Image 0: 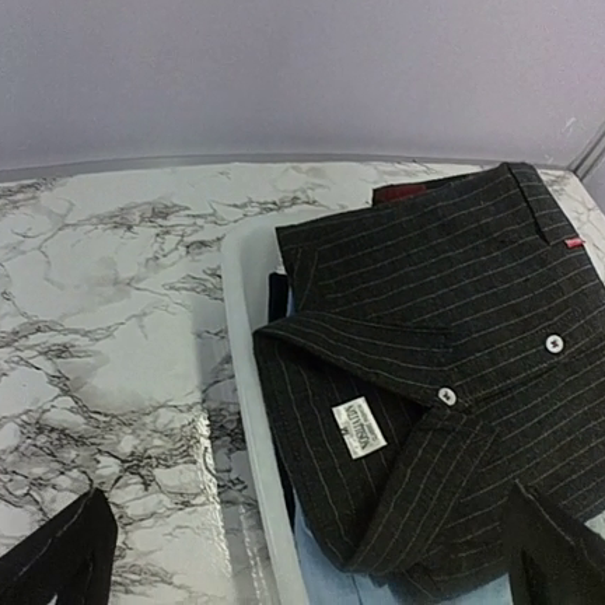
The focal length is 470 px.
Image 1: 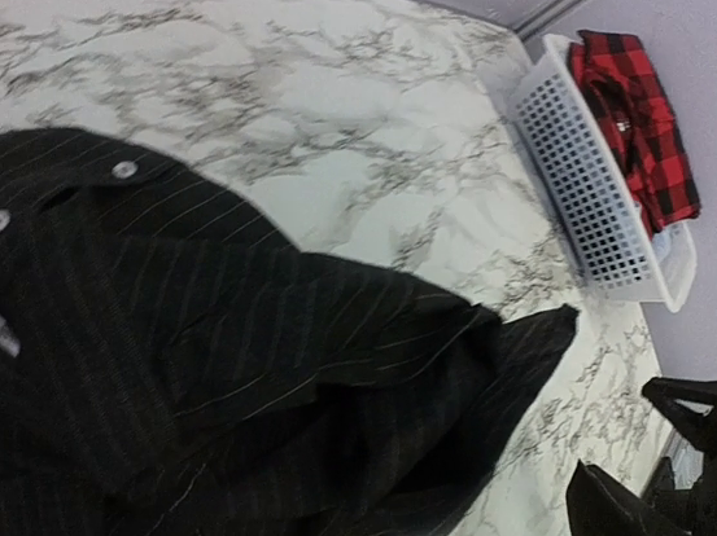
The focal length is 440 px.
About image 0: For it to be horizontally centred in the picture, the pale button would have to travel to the left.
